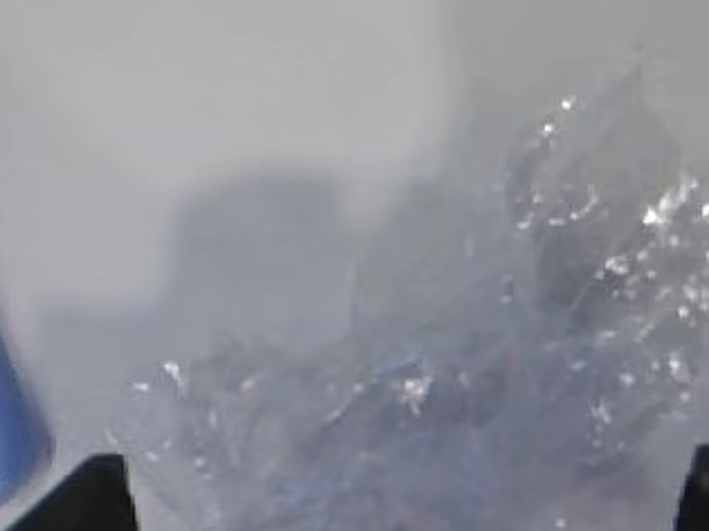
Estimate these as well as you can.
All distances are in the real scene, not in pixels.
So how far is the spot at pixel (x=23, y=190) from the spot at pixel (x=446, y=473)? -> 7.6 centimeters
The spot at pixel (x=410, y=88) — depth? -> 15.7 centimeters
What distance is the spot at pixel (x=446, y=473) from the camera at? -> 15.1 centimeters
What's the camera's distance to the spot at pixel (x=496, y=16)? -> 15.5 centimeters
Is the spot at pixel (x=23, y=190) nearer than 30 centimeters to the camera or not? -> Yes
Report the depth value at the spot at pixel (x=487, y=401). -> 15.1 centimeters
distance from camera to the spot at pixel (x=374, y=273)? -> 15.6 centimeters
